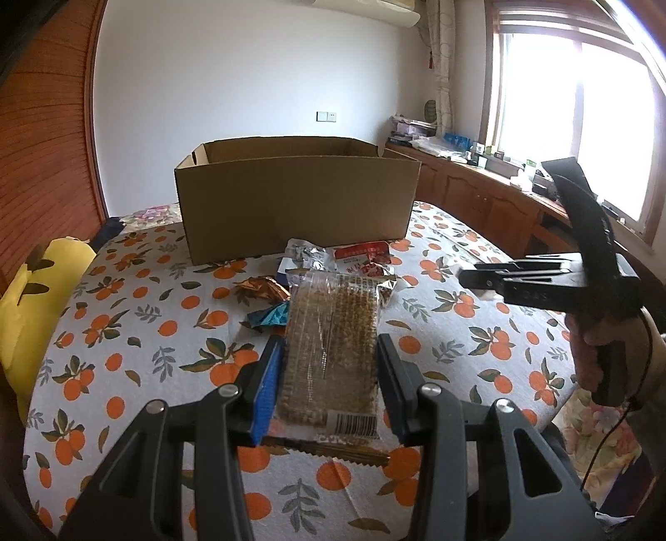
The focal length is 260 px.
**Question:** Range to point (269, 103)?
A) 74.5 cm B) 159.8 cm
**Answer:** B) 159.8 cm

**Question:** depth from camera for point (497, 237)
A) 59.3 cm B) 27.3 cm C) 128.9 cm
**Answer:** C) 128.9 cm

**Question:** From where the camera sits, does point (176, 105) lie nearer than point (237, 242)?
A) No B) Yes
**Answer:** A) No

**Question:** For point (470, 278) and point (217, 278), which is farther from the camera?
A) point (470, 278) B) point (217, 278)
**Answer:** B) point (217, 278)

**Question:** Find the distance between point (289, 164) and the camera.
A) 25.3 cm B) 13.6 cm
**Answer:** A) 25.3 cm

